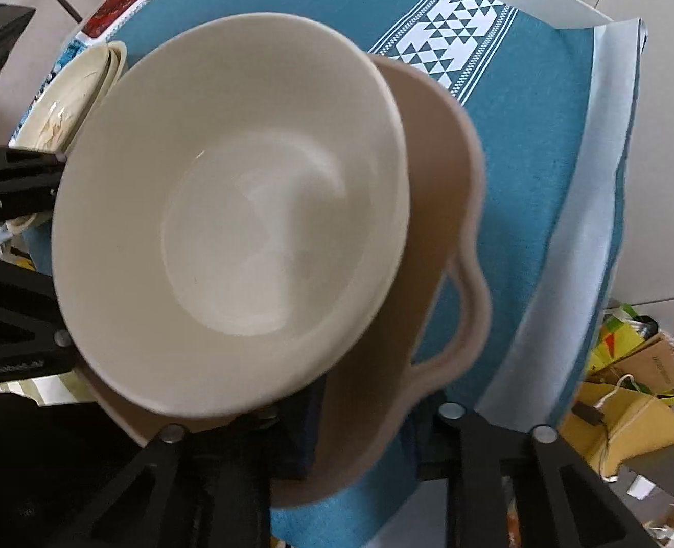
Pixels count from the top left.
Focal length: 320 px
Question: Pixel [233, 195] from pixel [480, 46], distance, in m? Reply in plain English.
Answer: Measured point to point, pixel [233, 195] and pixel [480, 46] are 0.177 m apart.

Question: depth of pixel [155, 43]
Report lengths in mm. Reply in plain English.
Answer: The distance from the camera to pixel [155, 43] is 206 mm.

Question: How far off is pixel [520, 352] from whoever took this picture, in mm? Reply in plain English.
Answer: From where the picture was taken, pixel [520, 352] is about 112 mm away.

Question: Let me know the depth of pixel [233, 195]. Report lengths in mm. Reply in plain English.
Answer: From the lens, pixel [233, 195] is about 122 mm away.

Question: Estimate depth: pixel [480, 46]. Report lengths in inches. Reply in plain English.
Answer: The range from the camera to pixel [480, 46] is 5.7 in.

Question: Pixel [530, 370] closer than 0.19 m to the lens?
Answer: yes

